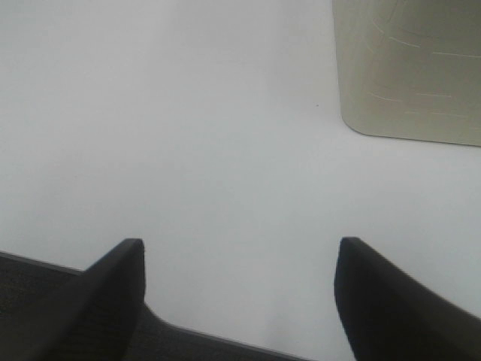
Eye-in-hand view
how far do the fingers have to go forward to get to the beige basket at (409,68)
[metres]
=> 0.248 metres
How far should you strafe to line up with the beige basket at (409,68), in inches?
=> 6.2 inches right
